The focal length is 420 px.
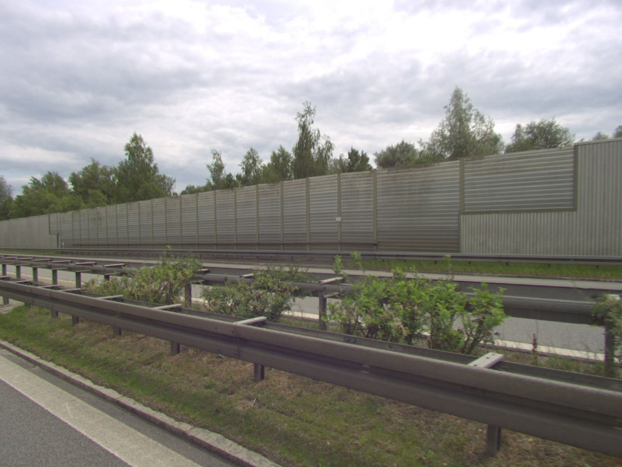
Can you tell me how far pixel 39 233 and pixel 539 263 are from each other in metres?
54.5

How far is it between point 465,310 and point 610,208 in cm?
1506

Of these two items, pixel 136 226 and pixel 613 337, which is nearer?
pixel 613 337

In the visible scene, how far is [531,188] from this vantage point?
16822mm

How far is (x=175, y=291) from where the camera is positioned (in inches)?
397

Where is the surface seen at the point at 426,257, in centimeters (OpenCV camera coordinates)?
(470, 96, 1754)

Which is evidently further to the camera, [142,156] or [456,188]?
[142,156]

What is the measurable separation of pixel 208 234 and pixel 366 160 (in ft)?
104

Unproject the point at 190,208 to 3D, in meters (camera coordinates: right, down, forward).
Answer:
(-8.65, -1.76, 29.38)

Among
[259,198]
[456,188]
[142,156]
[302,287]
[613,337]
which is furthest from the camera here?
[142,156]

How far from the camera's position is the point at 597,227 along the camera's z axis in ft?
51.3

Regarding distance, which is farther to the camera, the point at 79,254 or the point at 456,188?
the point at 79,254

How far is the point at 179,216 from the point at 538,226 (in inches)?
893

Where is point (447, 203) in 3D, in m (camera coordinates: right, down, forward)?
(5.83, -1.24, 18.56)

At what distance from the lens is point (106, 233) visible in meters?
37.4

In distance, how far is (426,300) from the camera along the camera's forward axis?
12.6ft

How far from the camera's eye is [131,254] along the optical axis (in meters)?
32.0

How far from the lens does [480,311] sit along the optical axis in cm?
347

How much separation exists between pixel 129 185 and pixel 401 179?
40.1 metres

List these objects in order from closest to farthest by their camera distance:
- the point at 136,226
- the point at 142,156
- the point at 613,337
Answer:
the point at 613,337, the point at 136,226, the point at 142,156

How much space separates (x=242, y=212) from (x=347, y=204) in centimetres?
779

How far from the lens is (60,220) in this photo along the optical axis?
148 feet

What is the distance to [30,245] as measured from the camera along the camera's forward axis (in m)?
52.1
